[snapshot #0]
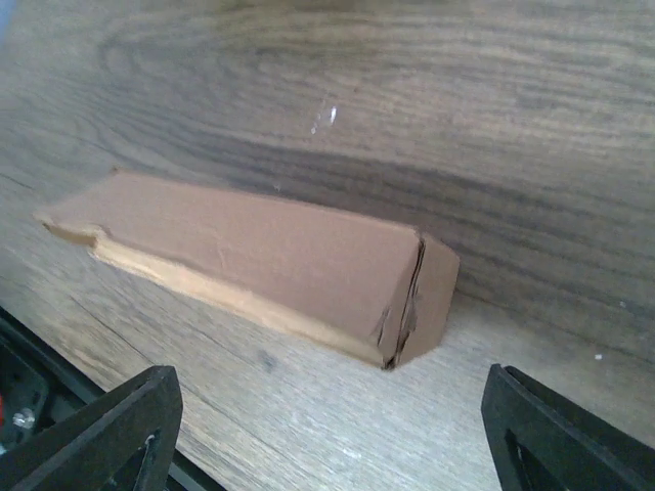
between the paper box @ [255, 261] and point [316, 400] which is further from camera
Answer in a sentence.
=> I think point [316, 400].
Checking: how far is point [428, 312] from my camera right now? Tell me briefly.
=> 169 mm, roughly.
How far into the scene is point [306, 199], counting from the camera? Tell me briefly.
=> 276 mm or so.
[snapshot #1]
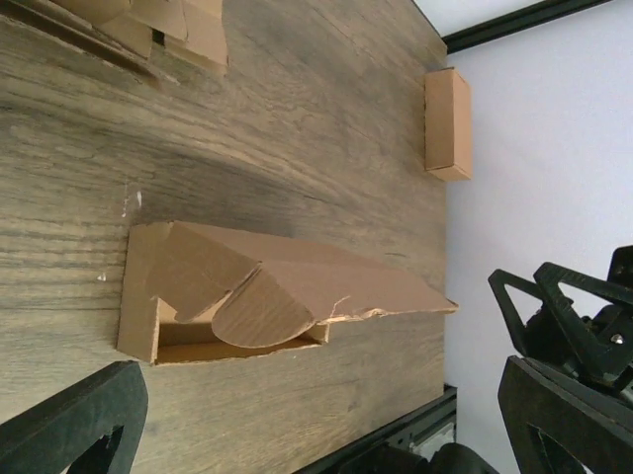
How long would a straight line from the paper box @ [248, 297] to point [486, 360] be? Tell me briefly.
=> approx 697 mm
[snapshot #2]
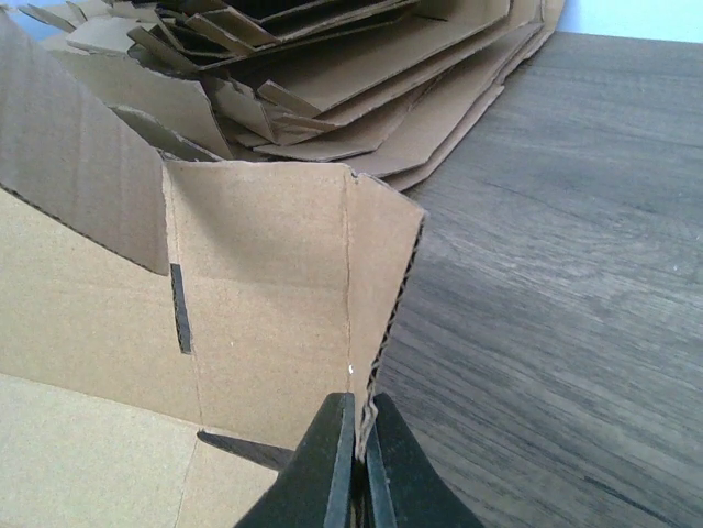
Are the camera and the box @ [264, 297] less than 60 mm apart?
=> nope
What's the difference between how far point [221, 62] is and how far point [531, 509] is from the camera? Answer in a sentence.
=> It's 154 mm farther away.
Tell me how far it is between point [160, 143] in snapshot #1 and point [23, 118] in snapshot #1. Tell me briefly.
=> ~90 mm
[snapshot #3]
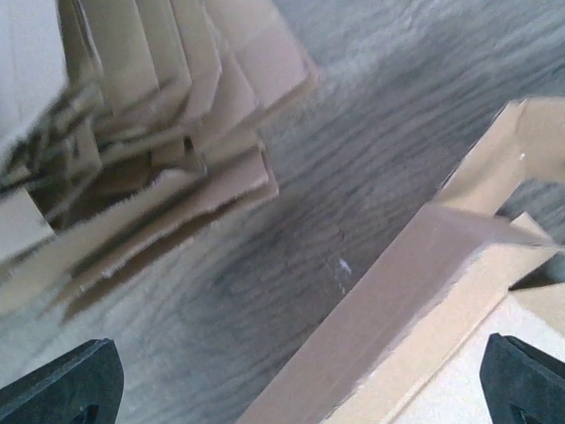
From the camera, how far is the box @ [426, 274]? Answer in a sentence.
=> The camera is 136 mm from the box @ [426, 274].
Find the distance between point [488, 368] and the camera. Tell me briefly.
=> Looks like 89 mm.
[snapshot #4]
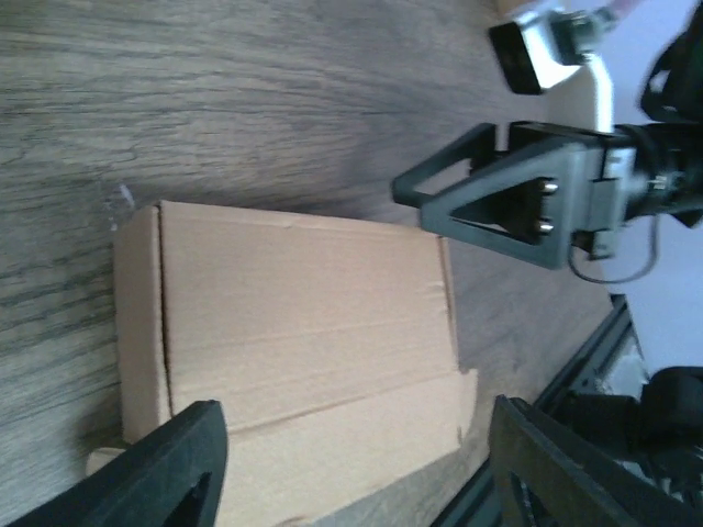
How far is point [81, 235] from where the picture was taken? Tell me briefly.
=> About 189 mm.
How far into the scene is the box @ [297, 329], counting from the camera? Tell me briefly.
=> Roughly 190 mm from the viewpoint.
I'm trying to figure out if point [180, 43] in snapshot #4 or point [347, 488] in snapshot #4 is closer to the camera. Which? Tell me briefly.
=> Closer: point [347, 488] in snapshot #4
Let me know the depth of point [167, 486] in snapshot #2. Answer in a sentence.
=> It's about 149 mm away.
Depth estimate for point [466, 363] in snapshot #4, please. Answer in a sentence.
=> It's roughly 365 mm from the lens.
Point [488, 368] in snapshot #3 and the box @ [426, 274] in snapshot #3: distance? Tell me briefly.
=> Best guess: 49 mm.
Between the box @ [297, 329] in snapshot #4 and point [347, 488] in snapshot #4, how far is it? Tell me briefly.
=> About 80 mm.
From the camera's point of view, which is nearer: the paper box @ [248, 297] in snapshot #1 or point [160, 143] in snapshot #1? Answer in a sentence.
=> The paper box @ [248, 297] in snapshot #1 is closer to the camera.
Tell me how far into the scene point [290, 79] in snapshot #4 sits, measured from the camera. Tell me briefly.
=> Roughly 288 mm from the viewpoint.
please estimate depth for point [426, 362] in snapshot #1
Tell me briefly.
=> Approximately 679 mm.
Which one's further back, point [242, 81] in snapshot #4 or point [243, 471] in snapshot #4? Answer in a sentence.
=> Point [242, 81] in snapshot #4 is the farther one.
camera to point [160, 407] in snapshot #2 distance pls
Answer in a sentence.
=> The camera is 161 mm from point [160, 407] in snapshot #2.
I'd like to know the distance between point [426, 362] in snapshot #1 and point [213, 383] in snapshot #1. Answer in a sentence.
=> My estimate is 452 mm.
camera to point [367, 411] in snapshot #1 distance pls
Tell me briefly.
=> Close to 525 mm.
